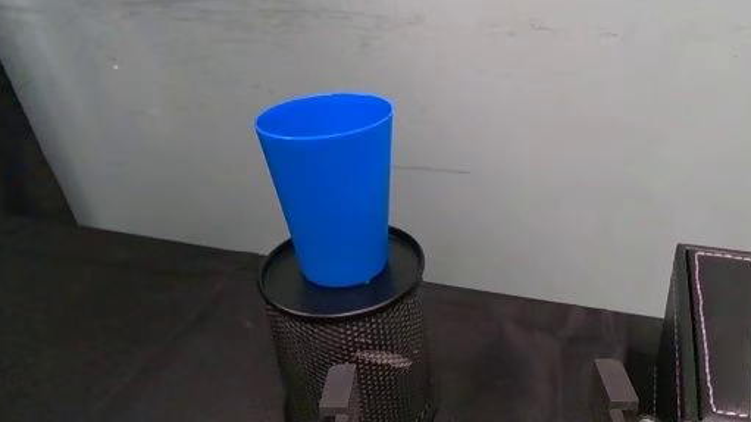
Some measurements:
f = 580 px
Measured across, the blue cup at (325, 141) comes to five centimetres.
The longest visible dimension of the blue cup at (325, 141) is nine centimetres.
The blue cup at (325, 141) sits twenty-four centimetres from the camera.
